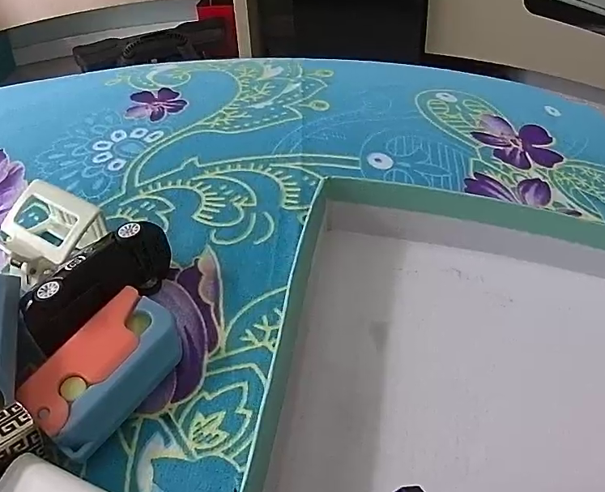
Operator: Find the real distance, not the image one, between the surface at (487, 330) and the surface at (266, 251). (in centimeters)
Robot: 10.8 cm
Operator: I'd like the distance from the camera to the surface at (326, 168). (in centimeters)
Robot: 28.2 cm
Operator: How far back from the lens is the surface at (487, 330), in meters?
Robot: 0.206 m
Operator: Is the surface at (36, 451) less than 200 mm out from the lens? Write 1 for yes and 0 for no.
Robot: 1
